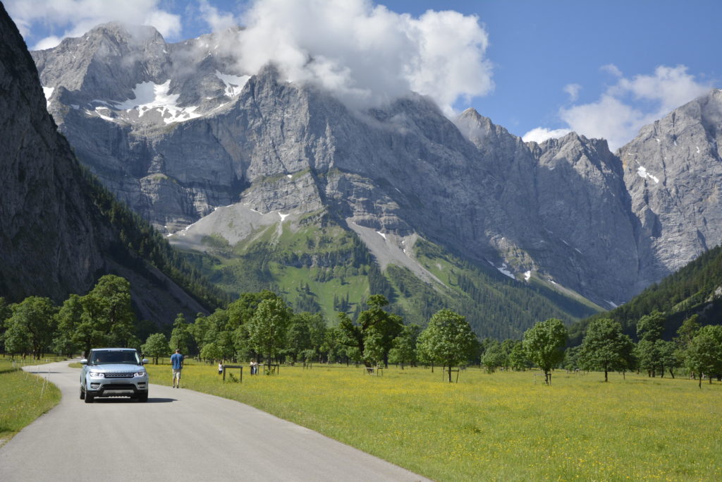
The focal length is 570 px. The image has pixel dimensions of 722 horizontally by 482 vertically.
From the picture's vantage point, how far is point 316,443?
784 inches

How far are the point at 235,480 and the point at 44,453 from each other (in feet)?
21.5

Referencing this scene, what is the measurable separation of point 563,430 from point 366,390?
75.2 ft

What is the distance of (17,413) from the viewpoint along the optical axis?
24625 mm

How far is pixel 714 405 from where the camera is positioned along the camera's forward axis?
1848 inches

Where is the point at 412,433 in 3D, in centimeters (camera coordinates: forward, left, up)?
(2402, -219, -814)

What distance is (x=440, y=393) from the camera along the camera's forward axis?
48.5 meters

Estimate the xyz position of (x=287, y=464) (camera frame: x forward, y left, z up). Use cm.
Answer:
(1602, 208, -630)

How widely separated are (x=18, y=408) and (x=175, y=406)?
23.1ft

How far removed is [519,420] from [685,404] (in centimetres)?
2488

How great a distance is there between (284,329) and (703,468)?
208 ft

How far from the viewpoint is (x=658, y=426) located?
101ft

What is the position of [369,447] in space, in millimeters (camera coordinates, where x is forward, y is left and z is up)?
(19750, -306, -7159)

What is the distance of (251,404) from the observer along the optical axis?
32875 millimetres

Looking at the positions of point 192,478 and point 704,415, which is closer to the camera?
point 192,478

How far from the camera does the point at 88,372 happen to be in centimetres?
3038

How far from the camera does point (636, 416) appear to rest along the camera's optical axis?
3559 centimetres

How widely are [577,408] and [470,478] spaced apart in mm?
25949

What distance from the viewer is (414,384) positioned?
60.4 metres

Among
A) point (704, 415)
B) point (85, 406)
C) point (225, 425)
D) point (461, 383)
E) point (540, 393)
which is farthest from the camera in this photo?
point (461, 383)

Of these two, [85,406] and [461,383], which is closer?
[85,406]

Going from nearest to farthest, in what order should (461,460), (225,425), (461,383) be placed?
(461,460), (225,425), (461,383)

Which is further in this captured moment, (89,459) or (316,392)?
(316,392)
